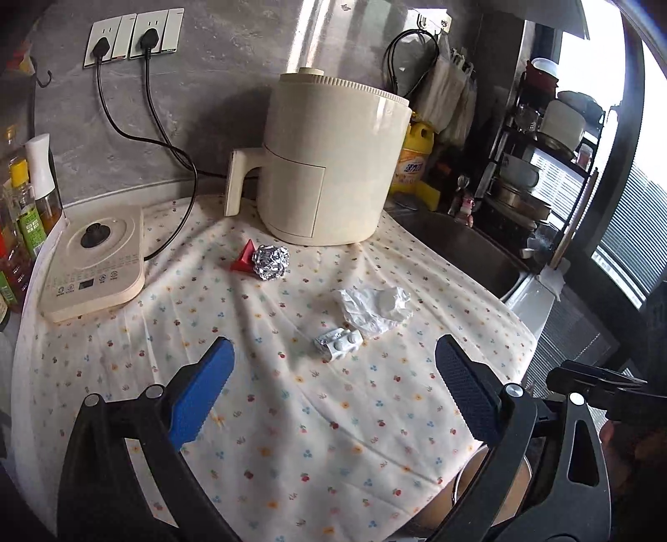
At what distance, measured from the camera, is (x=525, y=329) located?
0.345 meters

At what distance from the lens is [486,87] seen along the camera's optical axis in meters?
0.567

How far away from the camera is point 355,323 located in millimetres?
285

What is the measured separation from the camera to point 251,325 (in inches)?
10.28

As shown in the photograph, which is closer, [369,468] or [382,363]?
[369,468]

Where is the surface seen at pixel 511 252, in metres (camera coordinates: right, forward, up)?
(0.502, 0.595, 0.043)

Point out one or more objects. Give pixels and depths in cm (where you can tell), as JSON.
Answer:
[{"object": "foil ball", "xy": [272, 262], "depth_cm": 30.4}, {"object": "induction cooker", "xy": [94, 267]}, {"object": "white pill blister pack", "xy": [339, 343], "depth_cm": 24.4}, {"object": "cream air fryer", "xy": [329, 167], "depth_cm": 31.9}, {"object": "crumpled white tissue", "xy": [373, 309], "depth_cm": 31.8}, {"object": "flowered tablecloth", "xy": [334, 409], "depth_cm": 21.1}]

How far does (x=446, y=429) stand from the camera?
20.5 centimetres

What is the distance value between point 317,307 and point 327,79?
0.281m

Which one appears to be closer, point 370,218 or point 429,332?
point 429,332

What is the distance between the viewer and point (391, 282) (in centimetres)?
37.5

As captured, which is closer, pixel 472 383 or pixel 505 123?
pixel 472 383

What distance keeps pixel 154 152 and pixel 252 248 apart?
29.0 centimetres

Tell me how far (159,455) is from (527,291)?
2.136ft

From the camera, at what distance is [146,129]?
312 millimetres

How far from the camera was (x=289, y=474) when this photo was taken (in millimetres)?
154

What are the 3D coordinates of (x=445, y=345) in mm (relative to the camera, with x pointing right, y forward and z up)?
(49, 101, -34)

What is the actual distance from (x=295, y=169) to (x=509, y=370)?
15.97 inches
